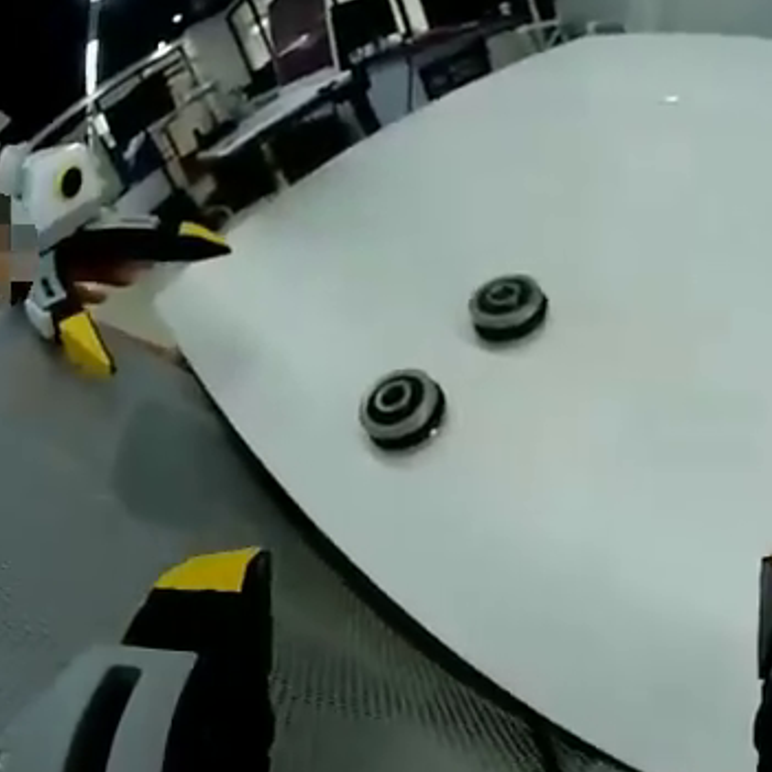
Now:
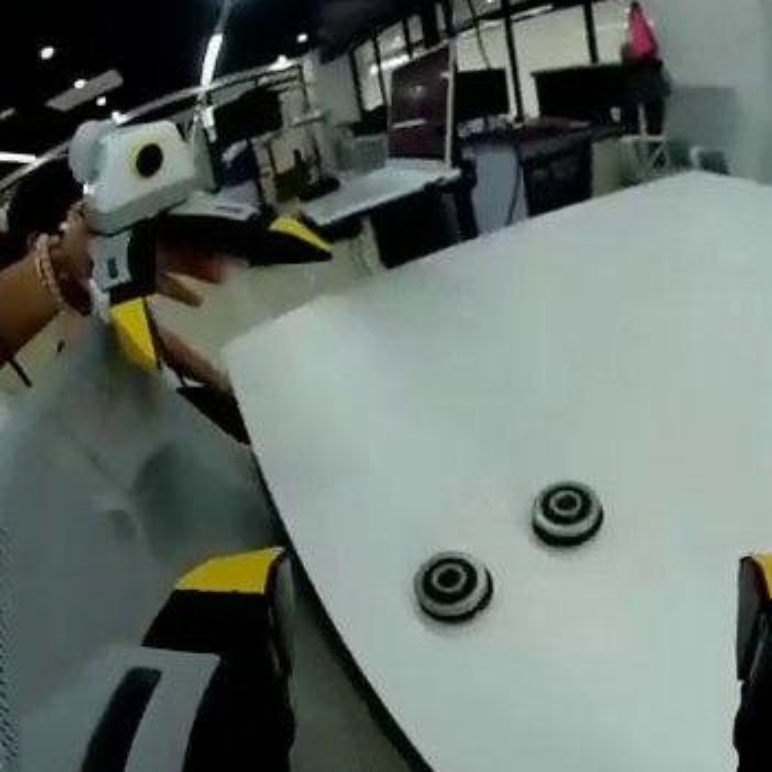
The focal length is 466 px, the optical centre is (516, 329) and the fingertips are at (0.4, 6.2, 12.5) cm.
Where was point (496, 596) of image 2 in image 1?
[448, 407]
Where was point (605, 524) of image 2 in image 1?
[550, 311]
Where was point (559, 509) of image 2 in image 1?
[496, 300]
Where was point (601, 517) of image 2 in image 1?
[544, 304]
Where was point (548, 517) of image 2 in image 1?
[487, 311]
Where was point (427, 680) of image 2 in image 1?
[392, 525]
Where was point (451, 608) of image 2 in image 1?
[401, 427]
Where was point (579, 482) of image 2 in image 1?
[515, 274]
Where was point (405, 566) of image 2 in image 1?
[348, 408]
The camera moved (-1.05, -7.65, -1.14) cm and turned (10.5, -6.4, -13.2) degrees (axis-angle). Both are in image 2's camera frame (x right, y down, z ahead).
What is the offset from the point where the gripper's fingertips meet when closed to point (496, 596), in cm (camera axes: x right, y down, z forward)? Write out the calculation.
In image 1: (448, 407)
Lens distortion: too large to triangulate
Depth by eye ≈ 23.7 cm
Right of the camera ≈ -1.1 cm
Down from the camera ≈ 15.4 cm
From the fingertips = (right, down, depth) - fingertips = (-1.1, 15.4, 23.7) - (0.4, 6.2, 12.5) = (-1.5, 9.2, 11.2) cm
Is that point where the fingertips would close? no
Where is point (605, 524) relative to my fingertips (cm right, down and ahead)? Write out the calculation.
In image 1: (550, 311)
Lens distortion: too large to triangulate
Depth by eye ≈ 27.6 cm
Right of the camera ≈ 5.7 cm
Down from the camera ≈ 12.4 cm
From the fingertips = (right, down, depth) - fingertips = (5.7, 12.4, 27.6) - (0.4, 6.2, 12.5) = (5.3, 6.2, 15.1) cm
Is that point where the fingertips would close? no
